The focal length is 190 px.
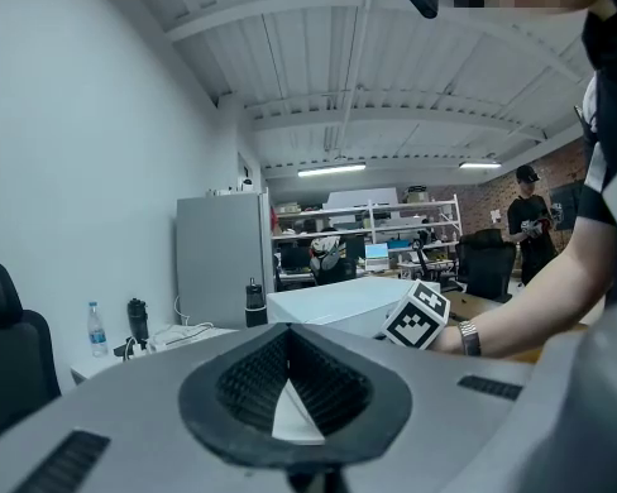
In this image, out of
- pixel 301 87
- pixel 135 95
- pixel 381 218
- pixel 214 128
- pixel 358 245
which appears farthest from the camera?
pixel 381 218

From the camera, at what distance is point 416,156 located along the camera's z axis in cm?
359.9

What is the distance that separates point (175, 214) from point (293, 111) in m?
2.026

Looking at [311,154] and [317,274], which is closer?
[317,274]

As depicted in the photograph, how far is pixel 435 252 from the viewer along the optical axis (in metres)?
3.872

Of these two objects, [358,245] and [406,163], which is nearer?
[358,245]

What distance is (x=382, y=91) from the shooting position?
72.22 inches

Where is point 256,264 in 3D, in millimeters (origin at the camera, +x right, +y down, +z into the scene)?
(-283, 102, 1007)

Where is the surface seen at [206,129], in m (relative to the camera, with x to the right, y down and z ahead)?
(-0.917, -1.076, 1.415)

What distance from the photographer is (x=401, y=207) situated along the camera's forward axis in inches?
142.03

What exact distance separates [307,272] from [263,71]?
2.949 m

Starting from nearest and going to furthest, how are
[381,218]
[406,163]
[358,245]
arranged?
1. [358,245]
2. [406,163]
3. [381,218]

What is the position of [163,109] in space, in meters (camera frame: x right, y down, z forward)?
(-0.914, -0.884, 0.841)

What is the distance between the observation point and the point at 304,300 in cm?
53.4

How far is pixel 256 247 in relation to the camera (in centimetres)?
100.9

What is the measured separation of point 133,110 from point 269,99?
5.484 ft

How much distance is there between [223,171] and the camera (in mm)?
1599

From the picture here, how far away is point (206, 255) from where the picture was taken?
964 mm

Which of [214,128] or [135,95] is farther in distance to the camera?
[214,128]

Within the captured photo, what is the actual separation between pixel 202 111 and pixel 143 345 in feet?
6.014

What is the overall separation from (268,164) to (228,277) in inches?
127.86

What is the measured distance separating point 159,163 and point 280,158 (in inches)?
111.86

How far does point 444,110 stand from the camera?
2.093 metres
